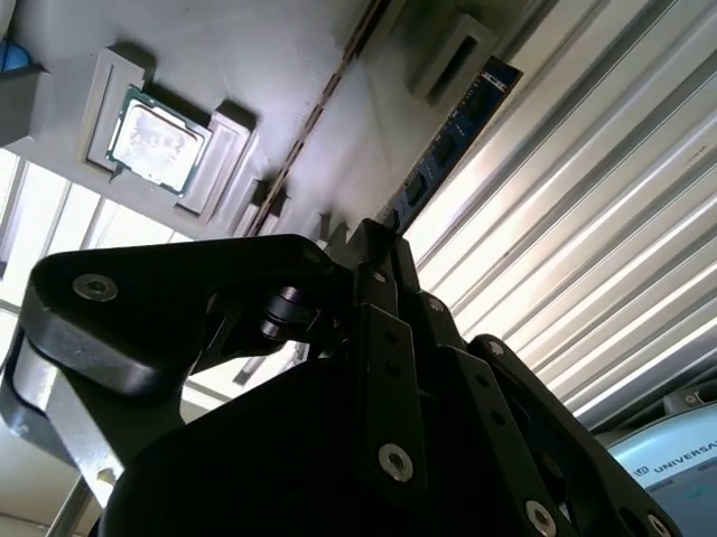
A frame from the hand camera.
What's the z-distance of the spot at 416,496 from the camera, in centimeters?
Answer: 6.0 centimeters
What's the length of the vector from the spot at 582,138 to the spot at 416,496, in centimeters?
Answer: 20.5 centimeters
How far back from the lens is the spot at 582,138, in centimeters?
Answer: 21.2 centimeters
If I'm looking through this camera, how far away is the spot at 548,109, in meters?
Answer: 0.204 meters
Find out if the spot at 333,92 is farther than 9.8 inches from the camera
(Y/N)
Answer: N
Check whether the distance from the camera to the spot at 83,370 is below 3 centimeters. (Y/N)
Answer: N
